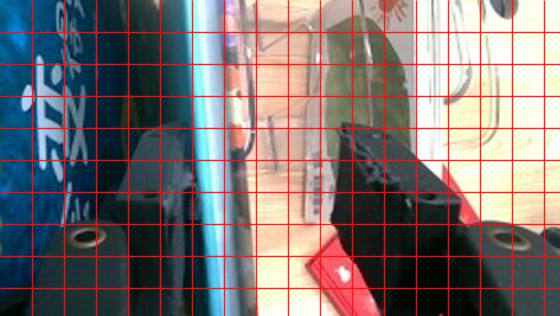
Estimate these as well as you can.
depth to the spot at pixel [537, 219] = 54.6 centimetres
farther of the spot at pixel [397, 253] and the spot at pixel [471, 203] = the spot at pixel [471, 203]
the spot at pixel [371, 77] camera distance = 33.3 centimetres
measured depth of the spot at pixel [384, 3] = 32.7 centimetres
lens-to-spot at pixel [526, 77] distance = 57.0 centimetres
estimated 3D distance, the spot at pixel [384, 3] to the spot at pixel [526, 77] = 31.8 centimetres
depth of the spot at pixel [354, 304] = 40.1 centimetres
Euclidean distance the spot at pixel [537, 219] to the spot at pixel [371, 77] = 32.4 centimetres
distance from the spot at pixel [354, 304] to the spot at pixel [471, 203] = 18.0 centimetres
